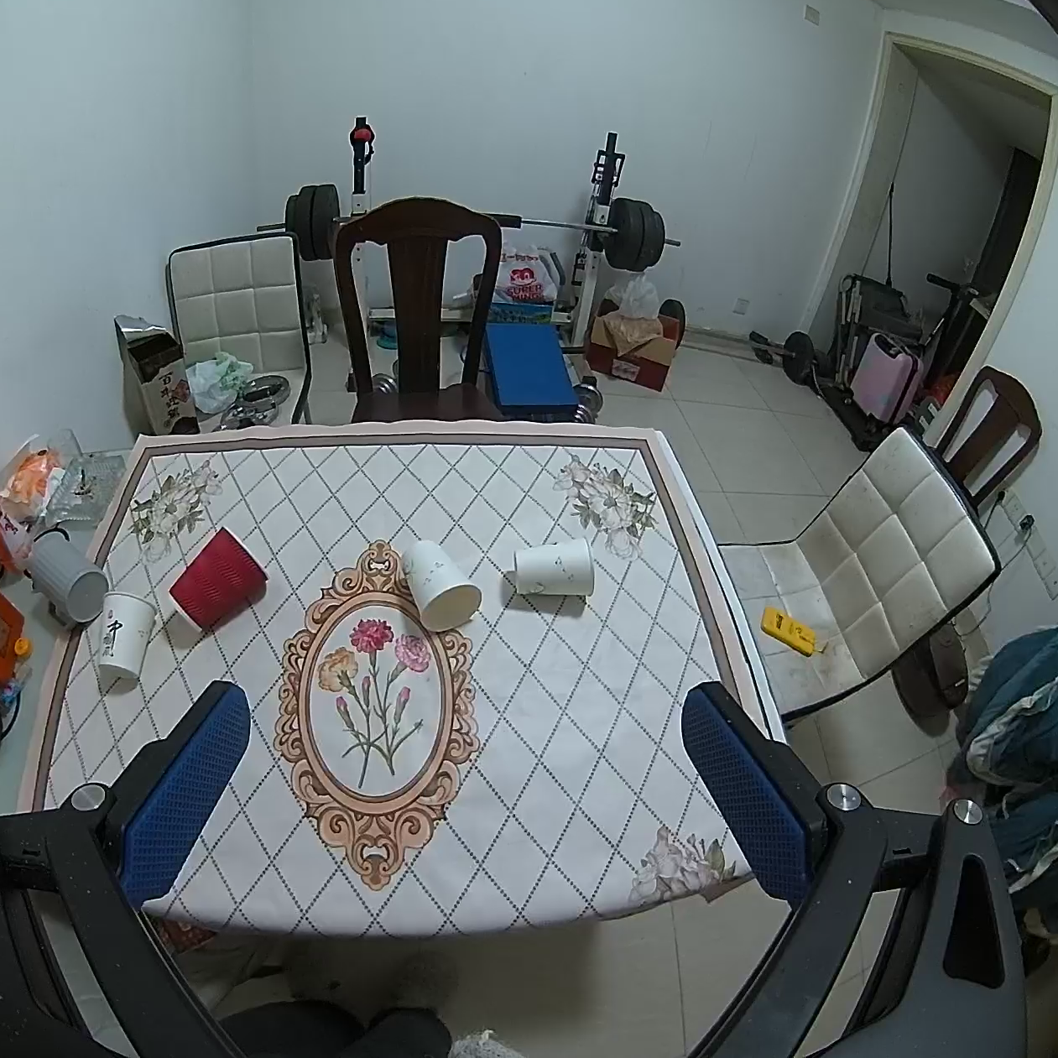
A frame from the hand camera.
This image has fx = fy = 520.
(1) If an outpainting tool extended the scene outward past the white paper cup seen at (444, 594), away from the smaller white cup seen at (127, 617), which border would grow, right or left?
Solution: right
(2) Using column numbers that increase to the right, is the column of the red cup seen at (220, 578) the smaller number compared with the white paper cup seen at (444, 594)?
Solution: yes
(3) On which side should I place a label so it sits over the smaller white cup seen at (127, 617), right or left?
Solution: left
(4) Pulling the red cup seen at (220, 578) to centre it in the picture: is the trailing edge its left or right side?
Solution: left
